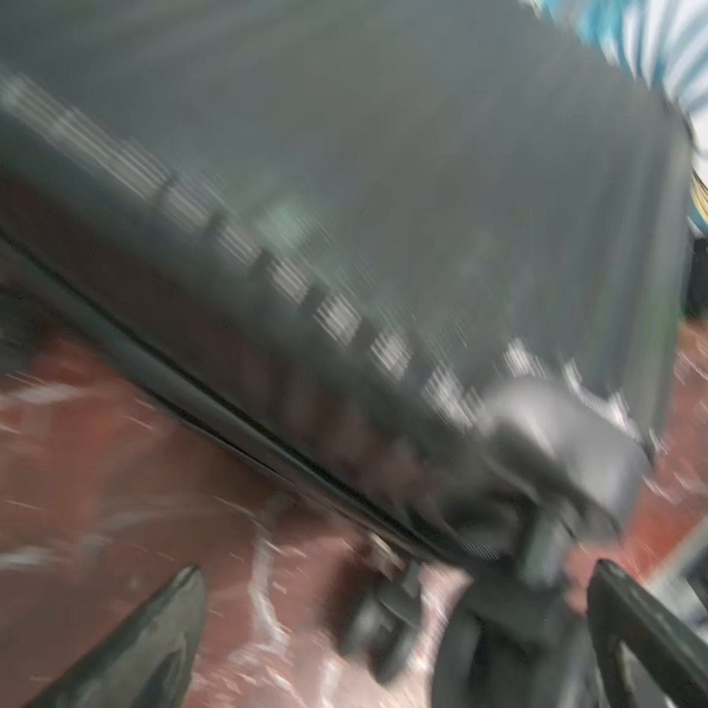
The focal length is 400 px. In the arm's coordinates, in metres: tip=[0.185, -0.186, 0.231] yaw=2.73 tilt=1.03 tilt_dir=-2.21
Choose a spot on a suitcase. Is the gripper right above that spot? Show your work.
Suitcase: pixel (348, 212)
Where the gripper would land: (289, 588)
Error right in the image ≈ -0.020 m (measured parallel to the ground, though from here the point appears right of the landing spot)
Error up in the image ≈ 0.103 m
Image right, in the arm's axes = (cos(yaw), sin(yaw)) = (cos(2.73), sin(2.73)) = (-0.916, 0.400)
Image up, in the arm's axes = (-sin(yaw), cos(yaw)) = (-0.400, -0.916)
Move = error right × image right + error up × image up = -0.020 × (-0.916, 0.400) + 0.103 × (-0.400, -0.916) = (-0.023, -0.102) m
Target = tip + move = (0.185, -0.186) + (-0.023, -0.102) = (0.162, -0.288) m
Distance to move = √((-0.023)² + (-0.102)²) = 0.105 m
Lined up (within 0.02 m)? 0.105 ≥ 0.02, so no
